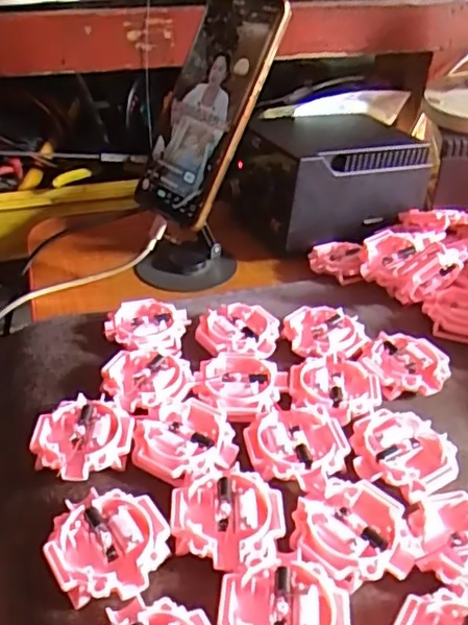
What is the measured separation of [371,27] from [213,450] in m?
0.473

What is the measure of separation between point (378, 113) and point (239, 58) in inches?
10.08

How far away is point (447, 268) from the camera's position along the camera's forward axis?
449 mm

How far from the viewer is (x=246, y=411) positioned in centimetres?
35.2

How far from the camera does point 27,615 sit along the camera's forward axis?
0.887 ft

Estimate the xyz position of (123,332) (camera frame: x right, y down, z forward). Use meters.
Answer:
(-0.072, 0.013, 0.401)

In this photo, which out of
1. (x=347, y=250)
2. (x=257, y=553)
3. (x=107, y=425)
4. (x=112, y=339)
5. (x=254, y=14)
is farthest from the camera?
(x=347, y=250)

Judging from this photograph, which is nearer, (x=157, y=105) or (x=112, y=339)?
(x=112, y=339)

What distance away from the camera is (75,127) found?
71.0 centimetres

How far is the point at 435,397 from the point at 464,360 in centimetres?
5.3

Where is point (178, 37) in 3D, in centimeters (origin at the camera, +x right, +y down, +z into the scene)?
(-4.9, -24.4, 55.0)

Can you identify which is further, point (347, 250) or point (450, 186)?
point (450, 186)

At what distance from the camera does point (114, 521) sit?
0.282m

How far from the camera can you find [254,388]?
36.4 cm

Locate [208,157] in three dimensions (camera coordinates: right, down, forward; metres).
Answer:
(-0.018, -0.111, 0.443)

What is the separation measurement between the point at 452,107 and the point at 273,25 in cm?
26.5

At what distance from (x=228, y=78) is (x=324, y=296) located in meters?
0.174

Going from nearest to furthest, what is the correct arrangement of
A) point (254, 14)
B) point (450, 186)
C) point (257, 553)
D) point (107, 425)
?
point (257, 553) → point (107, 425) → point (254, 14) → point (450, 186)

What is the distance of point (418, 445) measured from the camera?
33.6 cm

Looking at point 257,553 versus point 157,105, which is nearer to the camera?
point 257,553

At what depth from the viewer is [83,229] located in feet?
1.740

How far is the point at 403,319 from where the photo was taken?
0.457 m

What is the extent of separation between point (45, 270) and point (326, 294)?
0.769ft
